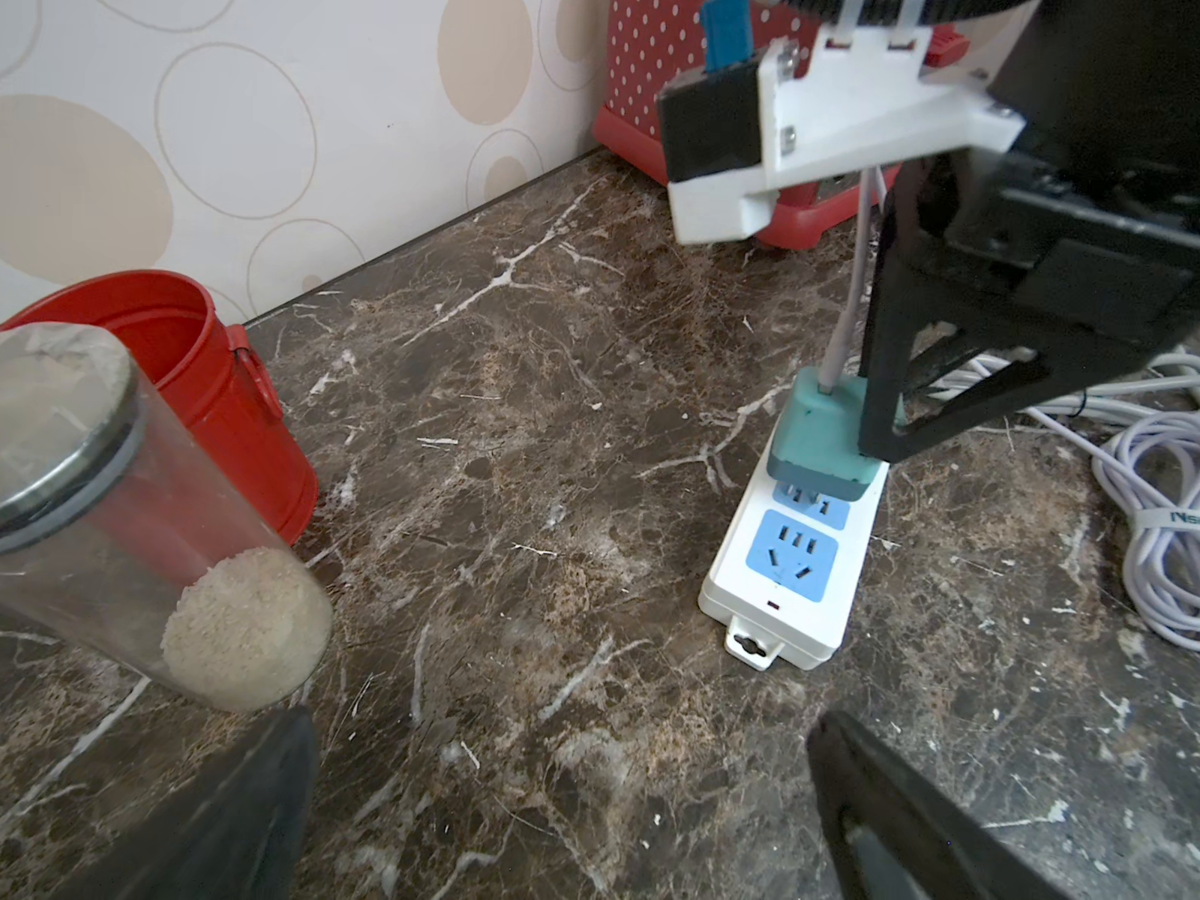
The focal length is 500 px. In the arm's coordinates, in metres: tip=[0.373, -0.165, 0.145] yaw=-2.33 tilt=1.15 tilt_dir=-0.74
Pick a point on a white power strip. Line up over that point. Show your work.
White power strip: at (782, 583)
Going straight down, the gripper lands at: (575, 815)
Error right in the image ≈ 0.095 m
Error up in the image ≈ 0.077 m
Image right, in the arm's axes = (cos(yaw), sin(yaw)) = (cos(-2.33), sin(-2.33)) = (-0.688, -0.725)
Image up, in the arm's axes = (-sin(yaw), cos(yaw)) = (0.725, -0.688)
Move = error right × image right + error up × image up = 0.095 × (-0.688, -0.725) + 0.077 × (0.725, -0.688) = (-0.010, -0.122) m
Goal = tip + move = (0.373, -0.165) + (-0.010, -0.122) = (0.363, -0.287) m
Length of the move = √((-0.010)² + (-0.122)²) = 0.122 m
Lined up already (within 0.02 m)? 0.122 ≥ 0.02, so no
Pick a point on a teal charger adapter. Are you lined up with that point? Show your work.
Teal charger adapter: at (817, 460)
Going straight down, the gripper lands at: (575, 815)
Error right in the image ≈ 0.105 m
Error up in the image ≈ 0.110 m
Image right, in the arm's axes = (cos(yaw), sin(yaw)) = (cos(-2.33), sin(-2.33)) = (-0.688, -0.725)
Image up, in the arm's axes = (-sin(yaw), cos(yaw)) = (0.725, -0.688)
Move = error right × image right + error up × image up = 0.105 × (-0.688, -0.725) + 0.110 × (0.725, -0.688) = (0.008, -0.152) m
Goal = tip + move = (0.373, -0.165) + (0.008, -0.152) = (0.381, -0.317) m
Length of the move = √(0.008² + (-0.152)²) = 0.152 m
Lined up (within 0.02 m)? 0.152 ≥ 0.02, so no
